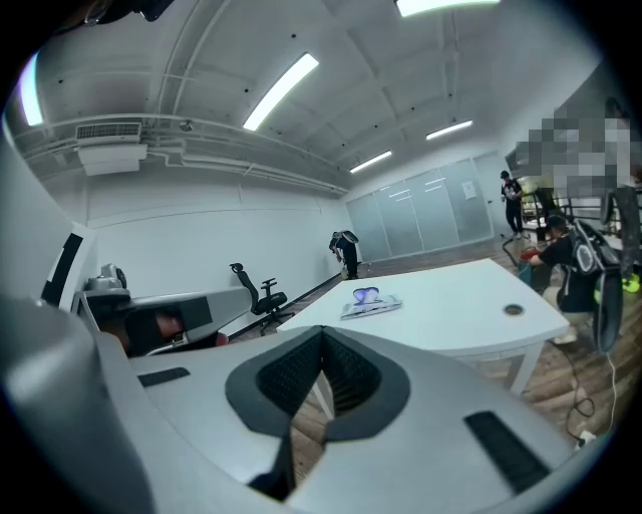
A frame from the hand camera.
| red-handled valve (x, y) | Not in the image. |
